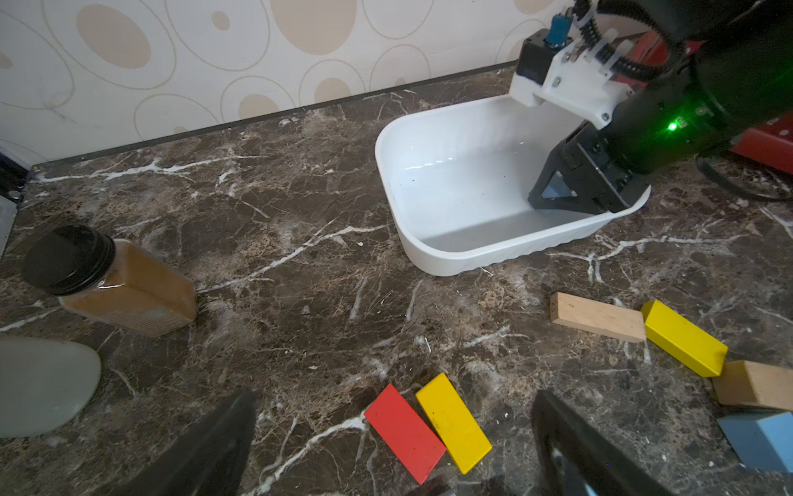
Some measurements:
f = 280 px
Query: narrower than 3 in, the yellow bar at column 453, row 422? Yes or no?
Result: yes
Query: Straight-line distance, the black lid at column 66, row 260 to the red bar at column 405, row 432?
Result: ~9.8 in
